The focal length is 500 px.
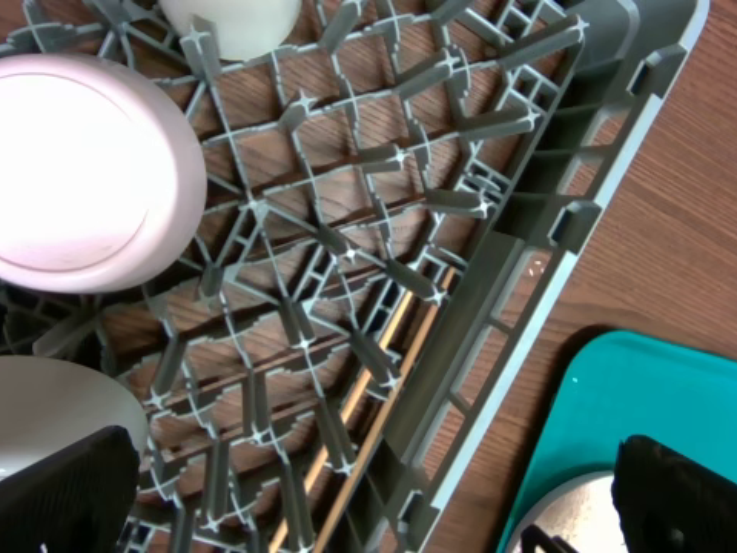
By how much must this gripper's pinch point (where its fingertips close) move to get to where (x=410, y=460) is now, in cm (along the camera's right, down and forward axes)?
(2.6, 8.2, 21.9)

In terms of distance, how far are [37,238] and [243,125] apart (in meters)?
0.143

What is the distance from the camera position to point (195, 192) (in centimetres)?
23.5

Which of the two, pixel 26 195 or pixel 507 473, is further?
pixel 507 473

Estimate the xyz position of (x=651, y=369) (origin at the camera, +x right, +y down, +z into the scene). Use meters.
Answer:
(0.247, 0.081, 0.426)

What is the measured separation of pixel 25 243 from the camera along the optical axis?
19.7cm

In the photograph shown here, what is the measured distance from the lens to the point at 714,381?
447 millimetres

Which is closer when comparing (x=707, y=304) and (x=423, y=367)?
(x=423, y=367)

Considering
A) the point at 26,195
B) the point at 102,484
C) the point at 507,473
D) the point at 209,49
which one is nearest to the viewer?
the point at 102,484

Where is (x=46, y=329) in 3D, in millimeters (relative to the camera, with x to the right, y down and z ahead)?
(-188, 31, 294)

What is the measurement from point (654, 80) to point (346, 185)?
18.8 centimetres

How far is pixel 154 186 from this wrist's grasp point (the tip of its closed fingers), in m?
0.164

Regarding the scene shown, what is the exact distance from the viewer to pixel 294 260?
32.5 cm

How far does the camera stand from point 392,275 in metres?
0.333

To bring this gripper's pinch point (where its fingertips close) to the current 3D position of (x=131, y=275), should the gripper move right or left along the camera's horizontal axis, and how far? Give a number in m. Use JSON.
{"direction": "left", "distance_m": 0.106}

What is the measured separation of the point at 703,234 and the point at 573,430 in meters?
0.203

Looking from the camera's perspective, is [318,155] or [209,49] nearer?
[209,49]

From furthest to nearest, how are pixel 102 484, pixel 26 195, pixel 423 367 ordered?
pixel 423 367 > pixel 26 195 > pixel 102 484

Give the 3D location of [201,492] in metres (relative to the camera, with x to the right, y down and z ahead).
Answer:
(-0.114, 0.148, 0.341)

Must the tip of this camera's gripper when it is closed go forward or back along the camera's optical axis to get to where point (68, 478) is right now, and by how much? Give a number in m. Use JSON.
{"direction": "back", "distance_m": 0.020}

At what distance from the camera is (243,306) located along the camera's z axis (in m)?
0.325

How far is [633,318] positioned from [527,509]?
7.28 inches

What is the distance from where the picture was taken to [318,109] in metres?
0.308

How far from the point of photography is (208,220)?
0.309 meters

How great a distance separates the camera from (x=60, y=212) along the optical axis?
198 mm

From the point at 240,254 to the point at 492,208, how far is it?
174 mm

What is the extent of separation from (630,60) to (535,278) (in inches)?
6.29
